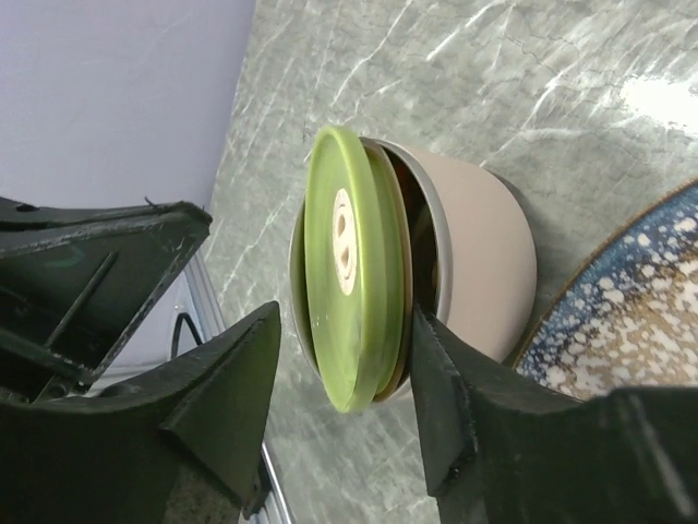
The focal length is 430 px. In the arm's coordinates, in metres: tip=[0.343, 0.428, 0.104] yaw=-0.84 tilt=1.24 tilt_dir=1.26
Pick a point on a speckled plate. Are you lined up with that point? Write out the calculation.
Speckled plate: pixel (618, 326)
Spot straight below the gripper: (505, 307)
Gap right in the image ≈ 0.056 m
Gap up in the image ≈ -0.005 m
Image right, in the arm's axes = (cos(yaw), sin(yaw)) = (cos(-0.84), sin(-0.84)) = (0.667, -0.745)
Image up, in the arm's axes = (-sin(yaw), cos(yaw)) = (0.745, 0.667)
Move = gap right × image right + gap up × image up = 0.056 × (0.667, -0.745) + (-0.005) × (0.745, 0.667) = (0.034, -0.045) m
Target = tip + move = (0.343, 0.428) + (0.034, -0.045) = (0.377, 0.383) m
Length of the move = √(0.034² + (-0.045)²) = 0.056 m
Lined up (within 0.02 m)? 0.056 ≥ 0.02, so no
